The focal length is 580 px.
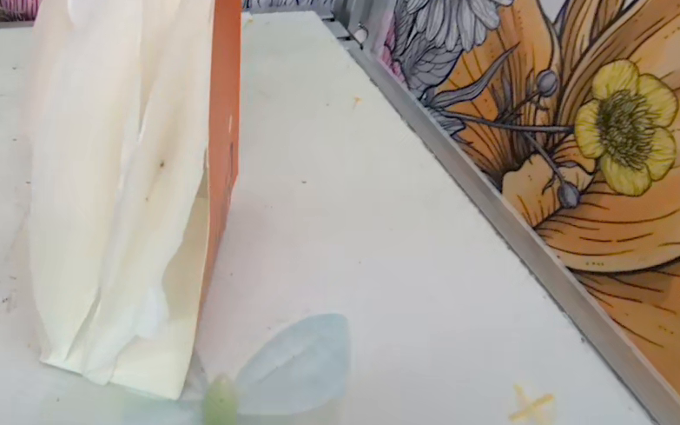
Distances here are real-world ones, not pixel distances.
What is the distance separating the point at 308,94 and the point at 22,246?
201 millimetres

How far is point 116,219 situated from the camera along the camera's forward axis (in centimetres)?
17.9

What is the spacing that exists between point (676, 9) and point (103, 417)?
0.309 meters

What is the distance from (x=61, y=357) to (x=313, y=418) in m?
0.097

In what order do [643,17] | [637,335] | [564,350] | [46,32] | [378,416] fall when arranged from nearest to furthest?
[46,32] → [378,416] → [564,350] → [643,17] → [637,335]

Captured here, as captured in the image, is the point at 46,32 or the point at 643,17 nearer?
the point at 46,32

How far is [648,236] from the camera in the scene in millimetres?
345

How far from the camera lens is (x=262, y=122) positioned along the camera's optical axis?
346mm

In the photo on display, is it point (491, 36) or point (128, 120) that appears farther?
point (491, 36)

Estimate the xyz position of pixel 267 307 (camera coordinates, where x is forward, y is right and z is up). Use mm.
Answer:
(252, -34, -39)

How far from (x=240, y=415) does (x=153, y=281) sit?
2.44 inches

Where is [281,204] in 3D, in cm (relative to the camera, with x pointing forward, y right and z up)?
(29.9, -3.2, 0.3)

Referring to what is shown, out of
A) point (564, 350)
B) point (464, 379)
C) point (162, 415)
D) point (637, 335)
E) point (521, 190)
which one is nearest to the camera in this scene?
point (162, 415)

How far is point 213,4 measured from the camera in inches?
7.33

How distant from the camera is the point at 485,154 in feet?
1.436

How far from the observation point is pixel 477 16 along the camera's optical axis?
42.6 centimetres

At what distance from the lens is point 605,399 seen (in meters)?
0.266

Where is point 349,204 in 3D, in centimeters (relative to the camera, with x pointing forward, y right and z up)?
(31.2, 0.2, 0.3)

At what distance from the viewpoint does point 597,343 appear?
28.7 centimetres

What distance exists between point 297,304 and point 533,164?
211 millimetres

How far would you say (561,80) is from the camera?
37.6 cm

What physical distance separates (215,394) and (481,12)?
1.024 ft

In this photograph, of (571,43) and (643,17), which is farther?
(571,43)
